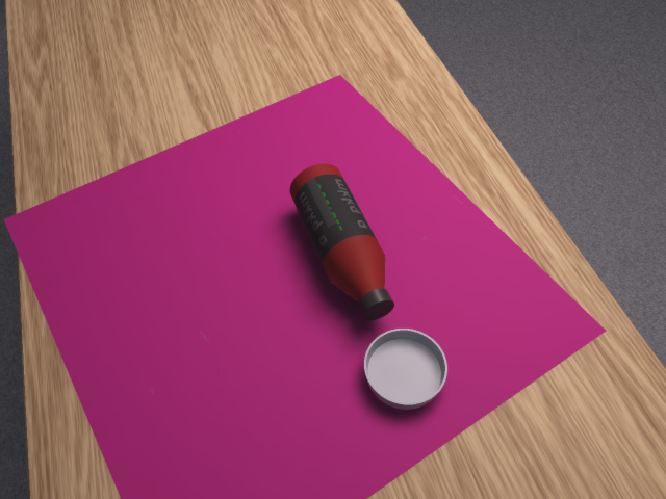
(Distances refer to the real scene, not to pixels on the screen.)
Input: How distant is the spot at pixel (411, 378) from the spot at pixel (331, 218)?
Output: 16.1cm
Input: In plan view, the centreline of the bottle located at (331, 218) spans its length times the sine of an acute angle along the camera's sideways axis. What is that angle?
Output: 20 degrees
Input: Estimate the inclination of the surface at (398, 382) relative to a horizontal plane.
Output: 0 degrees
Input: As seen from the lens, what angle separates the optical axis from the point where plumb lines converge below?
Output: 36 degrees
